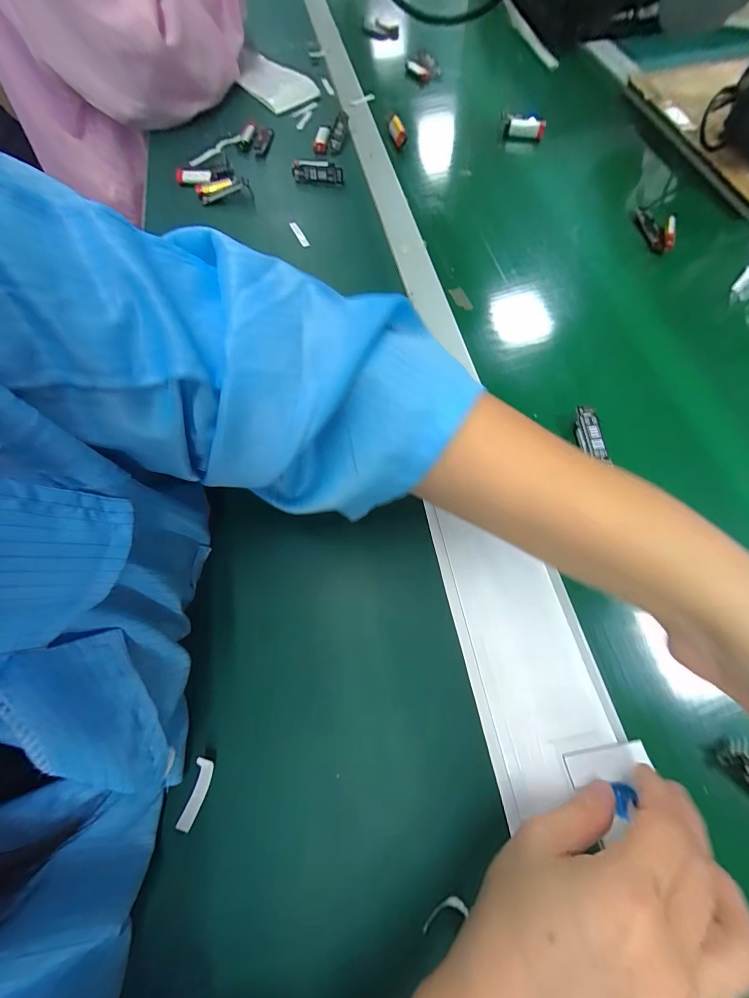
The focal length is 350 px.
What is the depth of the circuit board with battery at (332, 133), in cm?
51.8
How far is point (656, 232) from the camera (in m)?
0.411
